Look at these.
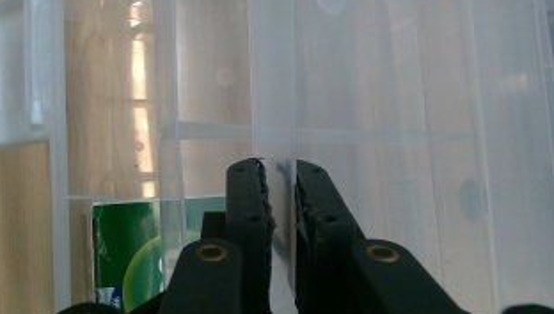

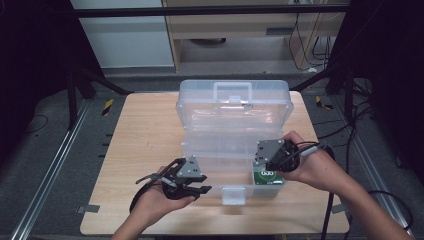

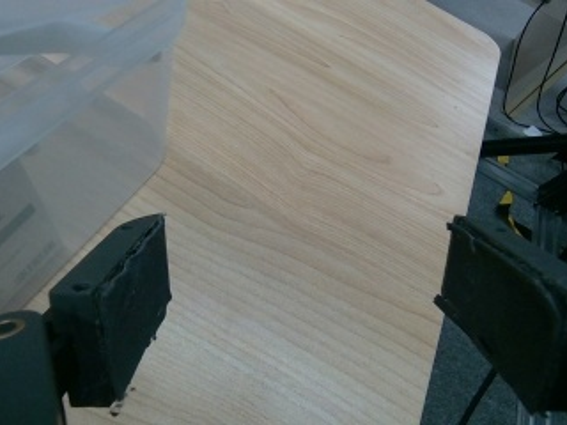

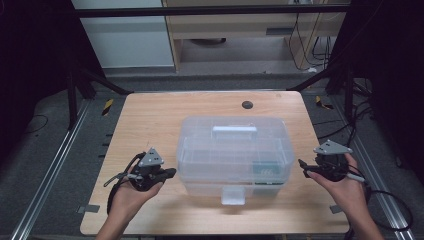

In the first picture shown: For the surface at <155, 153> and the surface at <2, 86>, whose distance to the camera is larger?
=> The surface at <155, 153>
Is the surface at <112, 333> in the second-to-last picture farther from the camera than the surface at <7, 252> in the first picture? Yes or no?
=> No
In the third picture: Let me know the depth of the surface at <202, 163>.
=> 22.8 centimetres
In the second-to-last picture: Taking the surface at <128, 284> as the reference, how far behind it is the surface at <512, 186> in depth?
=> 115.0 centimetres
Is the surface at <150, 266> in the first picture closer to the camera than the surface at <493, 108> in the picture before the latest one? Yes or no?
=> Yes
